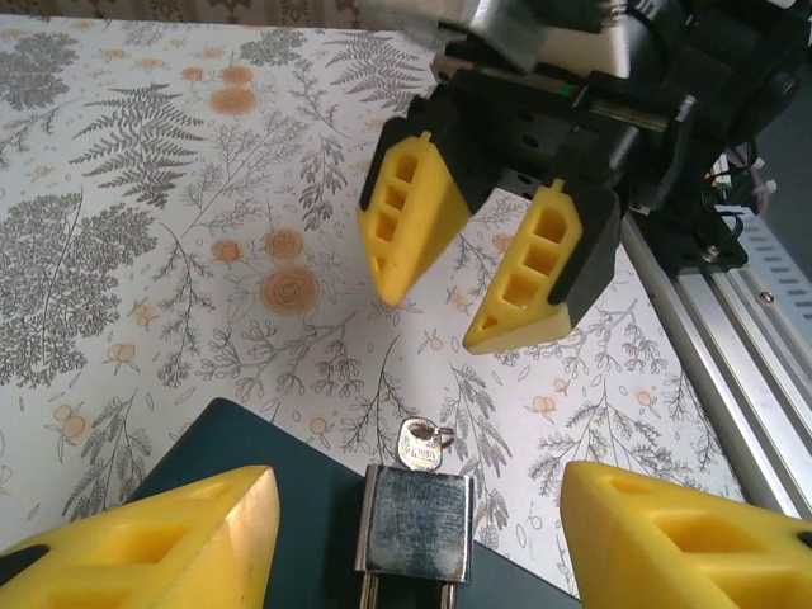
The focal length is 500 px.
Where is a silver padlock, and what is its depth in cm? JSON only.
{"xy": [415, 533], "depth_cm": 12.2}
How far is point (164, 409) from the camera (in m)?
0.274
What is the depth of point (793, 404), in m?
0.321
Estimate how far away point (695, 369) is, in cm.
33.0
